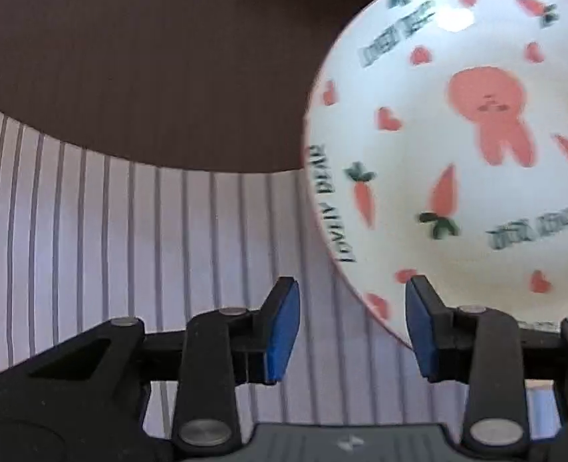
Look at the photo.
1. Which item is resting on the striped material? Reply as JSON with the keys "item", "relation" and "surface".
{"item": "plate", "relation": "on", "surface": "striped material"}
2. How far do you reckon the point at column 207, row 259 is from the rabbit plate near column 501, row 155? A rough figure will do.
6 in
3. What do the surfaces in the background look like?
There is a pale surface with dark stripes beside a plain dark brown area.
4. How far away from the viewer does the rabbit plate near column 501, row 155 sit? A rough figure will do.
8 in
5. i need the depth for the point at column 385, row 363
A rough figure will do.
8 in
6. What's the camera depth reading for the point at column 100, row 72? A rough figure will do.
9 in
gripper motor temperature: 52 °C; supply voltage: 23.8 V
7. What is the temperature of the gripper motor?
The gripper motor is at 52 °C.
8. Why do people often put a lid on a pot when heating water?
A lid keeps heat in, so the water boils sooner.
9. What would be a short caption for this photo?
Gripper near a patterned plate
